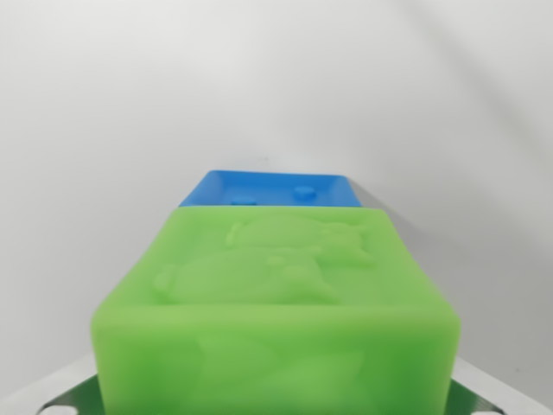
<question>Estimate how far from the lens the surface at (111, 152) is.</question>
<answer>163 millimeters</answer>
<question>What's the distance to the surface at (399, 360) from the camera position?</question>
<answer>71 millimeters</answer>
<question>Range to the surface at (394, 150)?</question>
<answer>164 millimeters</answer>
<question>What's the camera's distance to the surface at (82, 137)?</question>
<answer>162 millimeters</answer>
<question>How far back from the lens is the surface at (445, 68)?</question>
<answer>156 millimeters</answer>
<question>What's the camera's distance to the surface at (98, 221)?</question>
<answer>170 millimeters</answer>
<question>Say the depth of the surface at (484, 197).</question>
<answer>169 millimeters</answer>
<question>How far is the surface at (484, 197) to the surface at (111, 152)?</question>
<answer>142 millimeters</answer>
